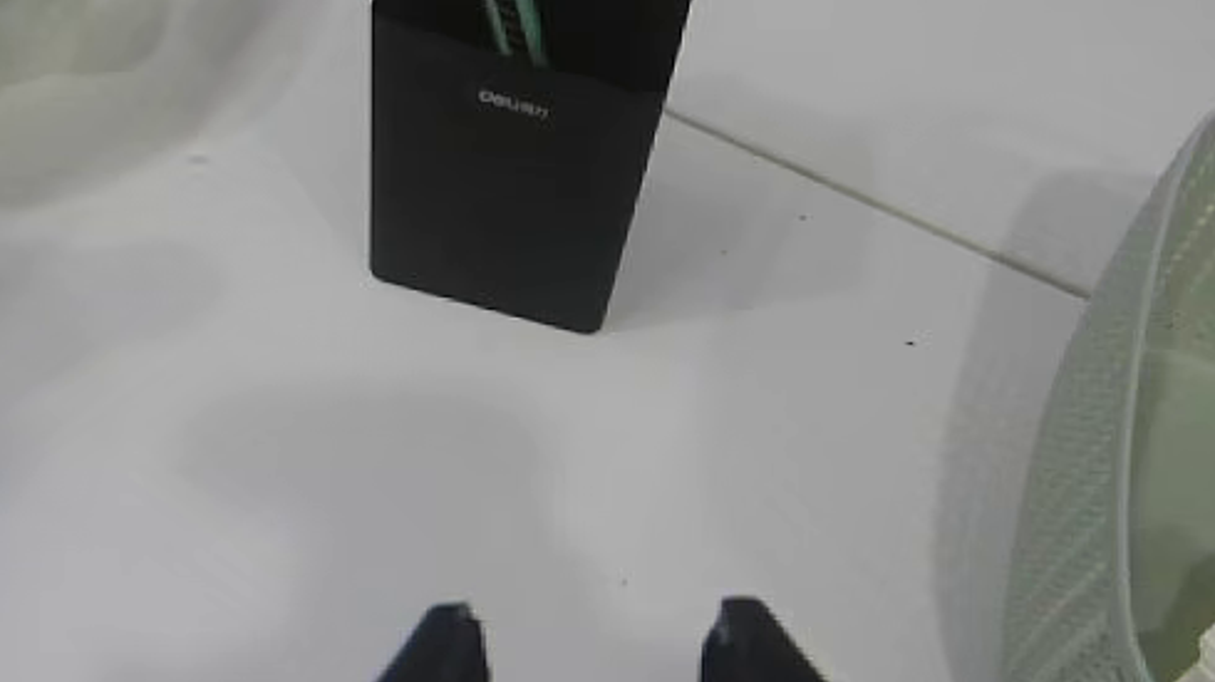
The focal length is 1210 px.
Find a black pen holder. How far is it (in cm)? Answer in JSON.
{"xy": [509, 162], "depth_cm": 31.9}
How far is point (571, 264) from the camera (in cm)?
34.9
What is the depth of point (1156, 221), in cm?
31.4
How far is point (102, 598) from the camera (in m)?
0.308
